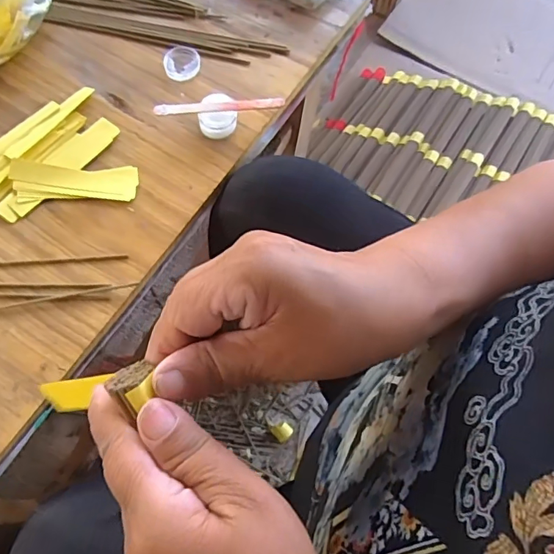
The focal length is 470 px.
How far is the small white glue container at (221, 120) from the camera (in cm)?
45.9
